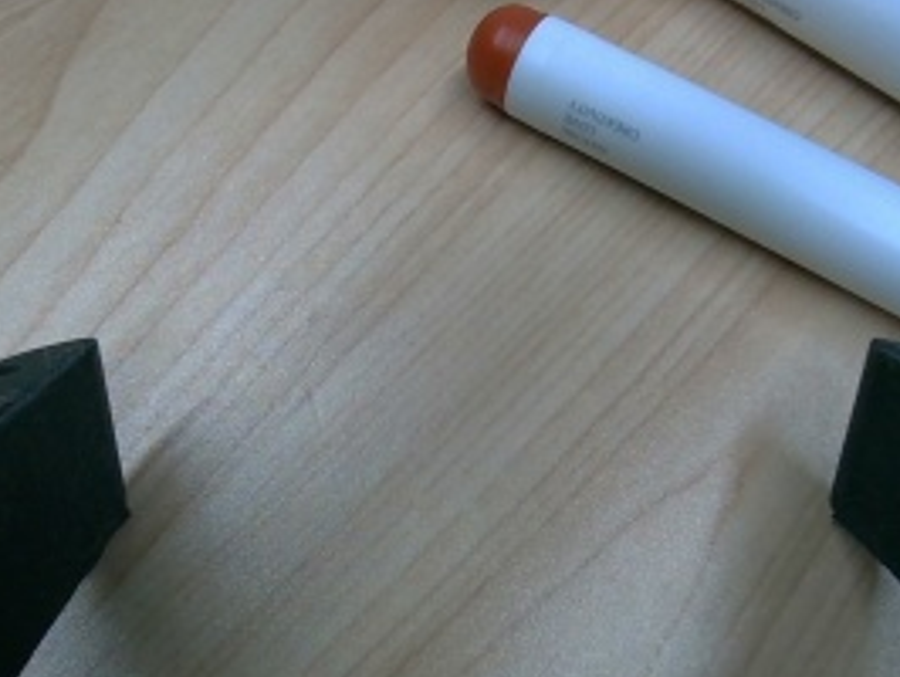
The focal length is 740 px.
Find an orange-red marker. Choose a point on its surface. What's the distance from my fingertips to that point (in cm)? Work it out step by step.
Where the fingertips would meet: pixel (499, 438), depth ≈ 11.2 cm
Orange-red marker: pixel (800, 201), depth ≈ 9.7 cm
Ahead = object depth − fingertip depth = 9.7 − 11.2 = -1.5 cm
Right of the fingertips ≈ 3.9 cm
Down from the fingertips ≈ -3.2 cm
Total distance = √(ahead² + right² + down²) = √((-1.5)² + 3.9² + (-3.2)²) = 5.3 cm
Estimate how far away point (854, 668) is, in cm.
8.8
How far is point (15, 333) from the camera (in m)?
0.102
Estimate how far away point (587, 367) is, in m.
0.102
